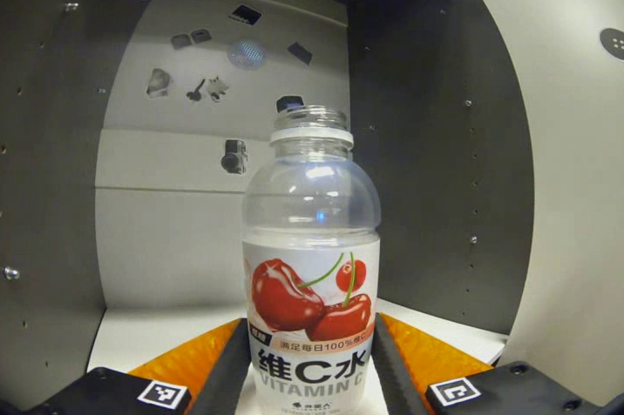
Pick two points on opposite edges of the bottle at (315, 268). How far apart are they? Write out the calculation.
True size: about 5.6 cm
Endpoints: (244, 268), (378, 268)
Apparent size = 378 - 244 = 134 px
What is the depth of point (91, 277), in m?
0.22
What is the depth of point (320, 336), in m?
0.10
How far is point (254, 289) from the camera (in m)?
0.11
